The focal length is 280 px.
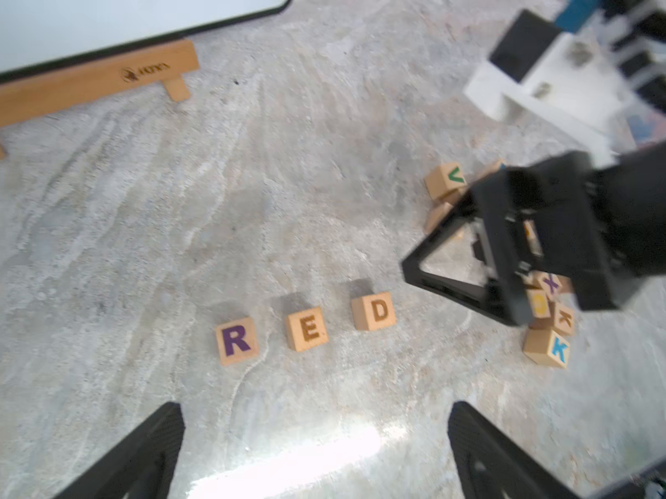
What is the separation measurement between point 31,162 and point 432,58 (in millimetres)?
471

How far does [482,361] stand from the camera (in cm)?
32.6

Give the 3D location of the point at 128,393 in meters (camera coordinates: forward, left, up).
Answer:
(0.208, 0.160, -0.105)

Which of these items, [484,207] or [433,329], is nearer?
[484,207]

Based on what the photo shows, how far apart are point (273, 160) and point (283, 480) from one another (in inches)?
10.94

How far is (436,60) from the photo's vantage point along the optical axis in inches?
16.16

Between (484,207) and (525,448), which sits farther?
(525,448)

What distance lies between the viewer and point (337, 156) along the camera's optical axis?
320 mm

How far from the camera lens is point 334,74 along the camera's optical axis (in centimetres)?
34.4

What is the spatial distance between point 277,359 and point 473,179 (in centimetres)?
32.6

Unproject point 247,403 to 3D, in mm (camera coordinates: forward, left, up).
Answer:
(235, 74, -124)

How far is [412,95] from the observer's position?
1.248 feet

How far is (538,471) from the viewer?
0.218 ft

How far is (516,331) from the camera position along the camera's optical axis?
352 millimetres

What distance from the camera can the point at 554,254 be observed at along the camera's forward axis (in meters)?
0.131

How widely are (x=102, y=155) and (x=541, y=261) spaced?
328 millimetres

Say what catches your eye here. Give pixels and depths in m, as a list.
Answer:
- wooden stand (53, 86): 0.185 m

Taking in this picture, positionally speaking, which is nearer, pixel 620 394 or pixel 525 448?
pixel 525 448
